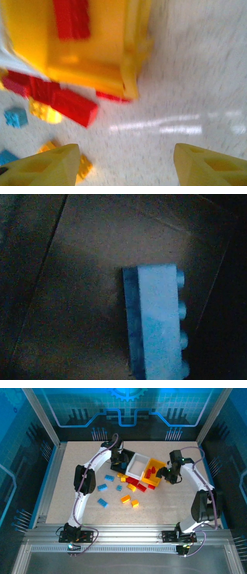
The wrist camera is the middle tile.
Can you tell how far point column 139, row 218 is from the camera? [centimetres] 15.0 centimetres
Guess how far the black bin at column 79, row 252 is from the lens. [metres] 0.146 metres
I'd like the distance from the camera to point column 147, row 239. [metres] 0.151 metres
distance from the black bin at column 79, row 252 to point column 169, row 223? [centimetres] 5.5 centimetres
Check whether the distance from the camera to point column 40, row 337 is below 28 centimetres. yes
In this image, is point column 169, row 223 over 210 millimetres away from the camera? no
